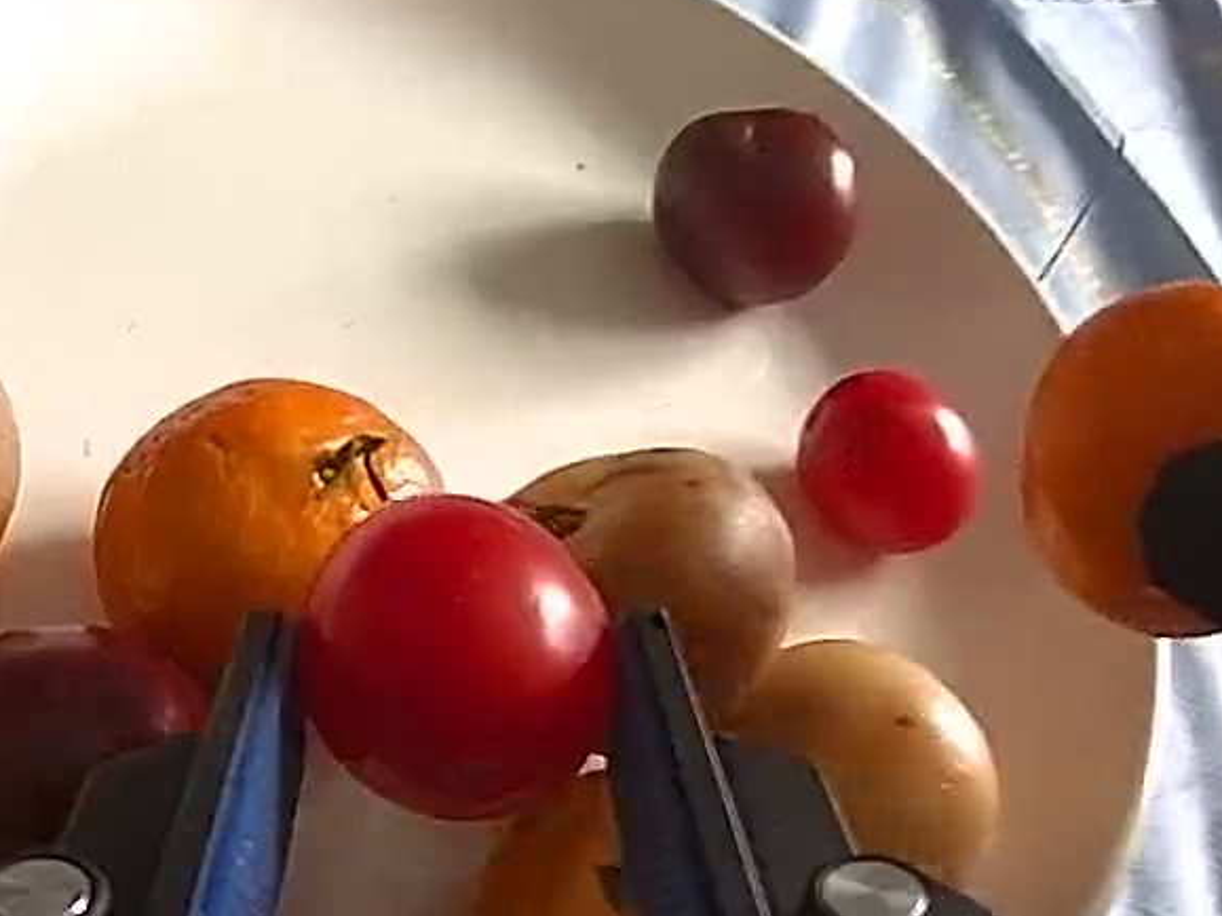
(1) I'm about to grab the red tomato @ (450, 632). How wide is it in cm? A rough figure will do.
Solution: 3 centimeters
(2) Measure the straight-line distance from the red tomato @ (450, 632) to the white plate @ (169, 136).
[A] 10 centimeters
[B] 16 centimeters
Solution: B
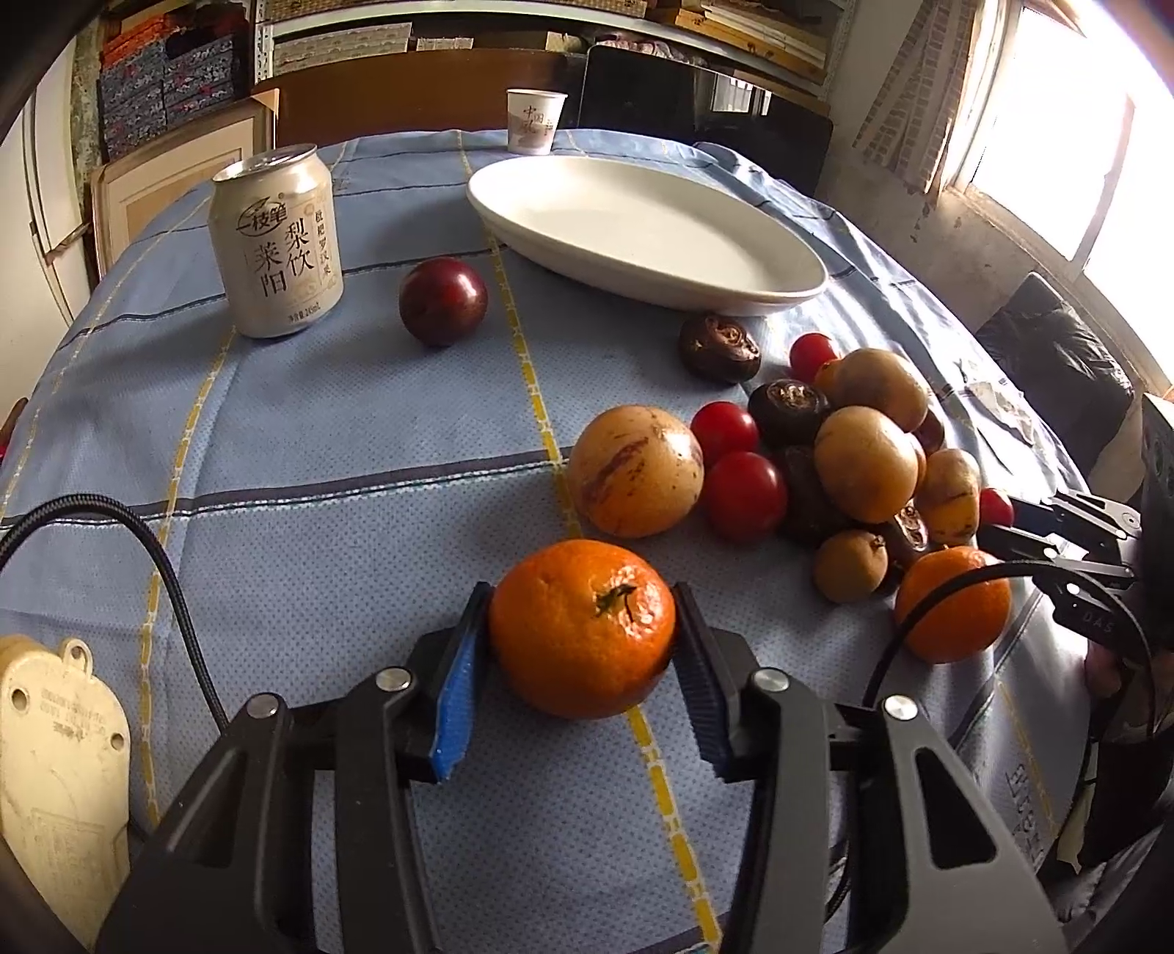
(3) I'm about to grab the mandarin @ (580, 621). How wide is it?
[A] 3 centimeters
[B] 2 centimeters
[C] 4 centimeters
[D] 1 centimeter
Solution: C
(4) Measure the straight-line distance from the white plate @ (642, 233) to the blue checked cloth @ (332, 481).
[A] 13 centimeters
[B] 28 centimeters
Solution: B
